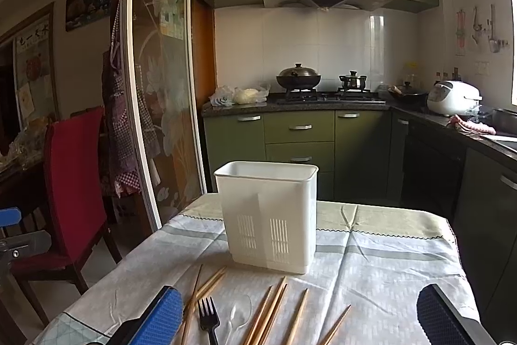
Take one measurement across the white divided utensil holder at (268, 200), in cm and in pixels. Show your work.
Actual size ~ 16.5 cm
Edges: (263, 267), (266, 162)
Apparent size = sqrt((266 - 263)**2 + (267 - 162)**2) = 105 px
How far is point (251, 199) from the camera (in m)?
0.400
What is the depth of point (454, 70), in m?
1.630
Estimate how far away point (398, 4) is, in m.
1.745
